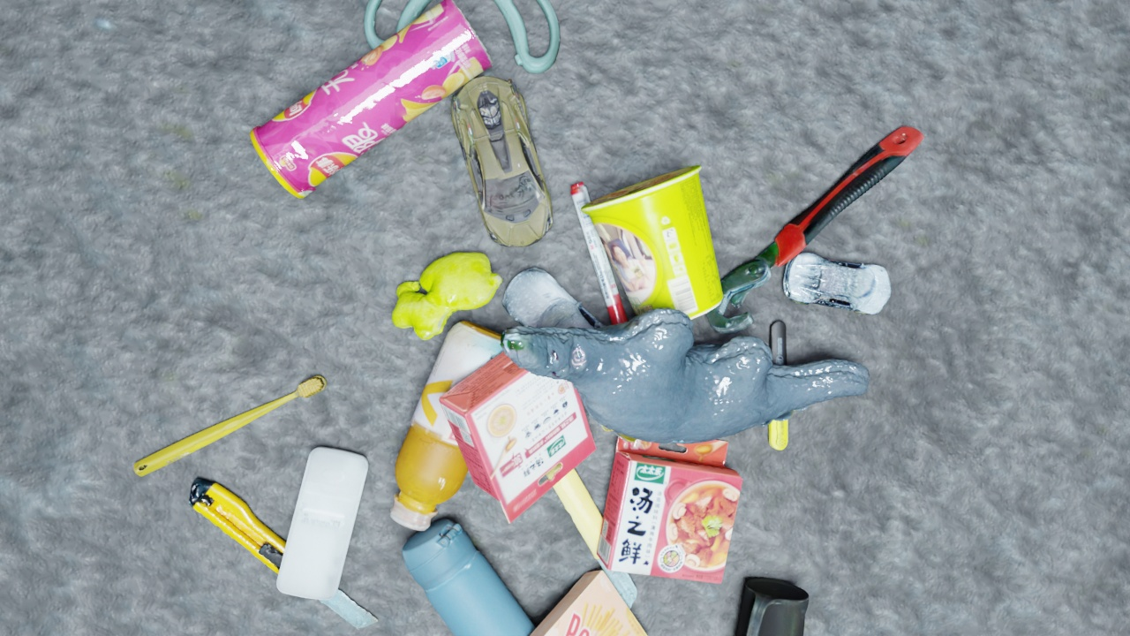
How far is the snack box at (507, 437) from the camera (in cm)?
71.2
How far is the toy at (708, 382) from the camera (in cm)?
70.7
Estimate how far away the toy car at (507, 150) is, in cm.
74.4
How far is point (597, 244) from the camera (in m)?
0.755
